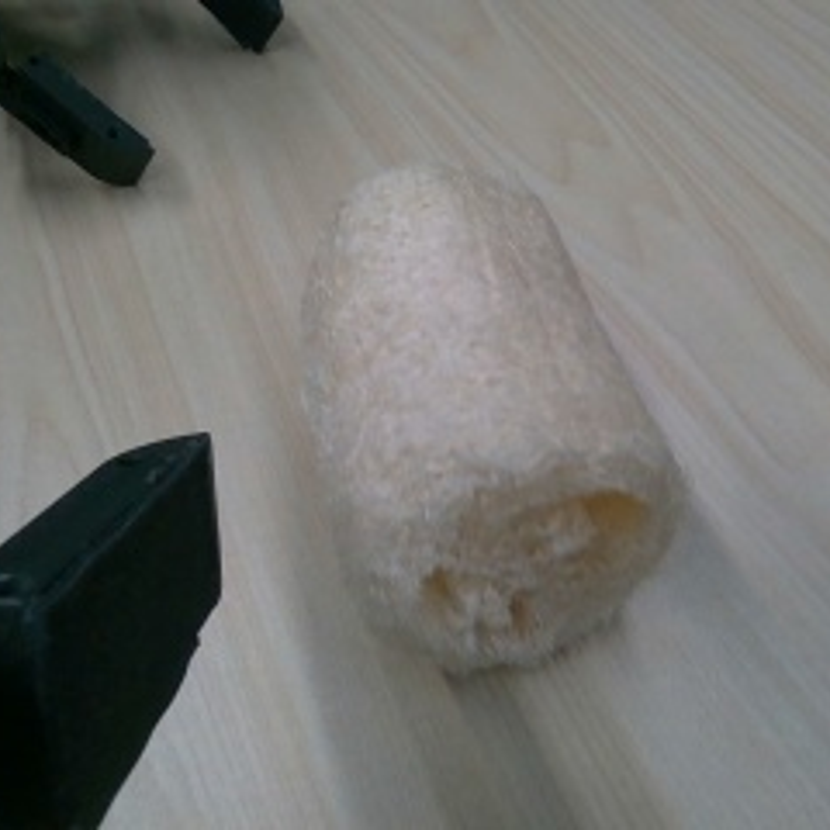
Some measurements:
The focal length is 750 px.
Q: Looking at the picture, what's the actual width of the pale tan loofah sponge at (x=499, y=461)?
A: 0.056 meters
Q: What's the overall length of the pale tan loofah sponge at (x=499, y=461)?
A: 0.100 meters
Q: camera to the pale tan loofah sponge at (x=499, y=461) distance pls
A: 0.115 meters
